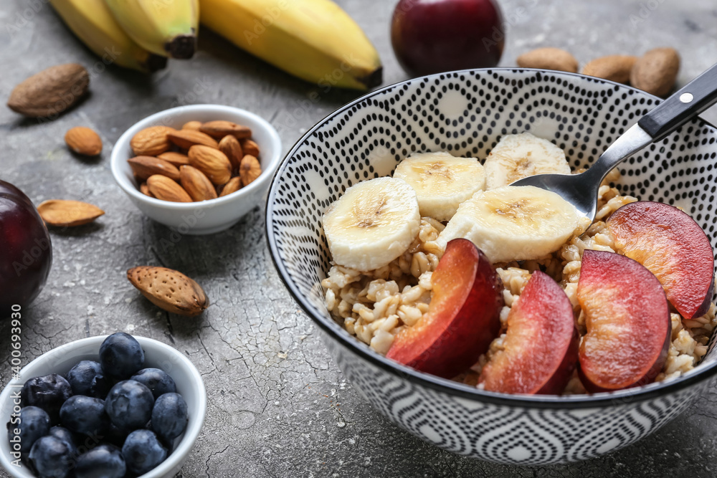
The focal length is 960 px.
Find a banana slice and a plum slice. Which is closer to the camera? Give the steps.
Banana slice: at (515, 223), depth ~ 31.4 cm
Plum slice: at (621, 322), depth ~ 28.4 cm
Compare the depths: 28.4 < 31.4
Answer: plum slice
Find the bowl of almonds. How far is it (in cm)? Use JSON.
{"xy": [197, 166], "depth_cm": 40.0}
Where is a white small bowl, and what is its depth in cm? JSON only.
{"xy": [202, 209], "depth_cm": 37.2}
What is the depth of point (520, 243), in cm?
30.9
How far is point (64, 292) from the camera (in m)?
0.37
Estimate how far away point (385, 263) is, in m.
0.31
